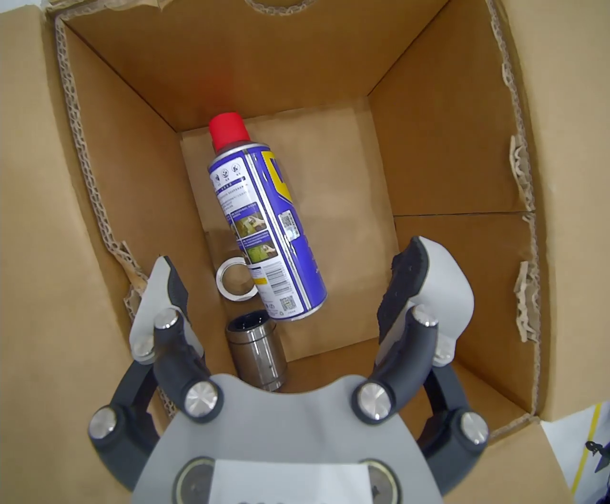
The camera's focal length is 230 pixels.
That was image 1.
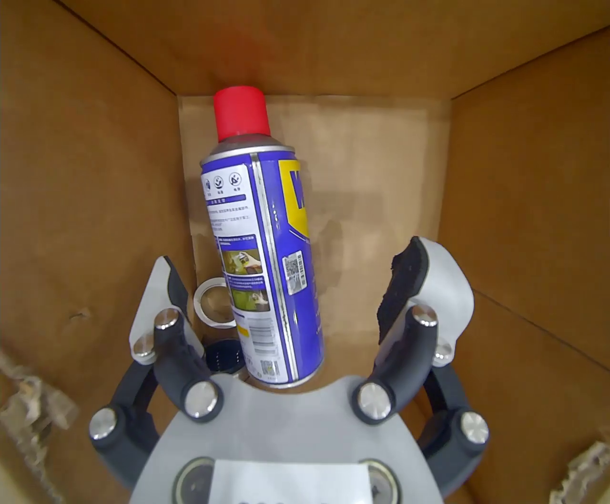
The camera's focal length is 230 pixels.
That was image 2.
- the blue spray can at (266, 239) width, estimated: 0.058 m
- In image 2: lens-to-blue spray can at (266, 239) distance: 0.134 m
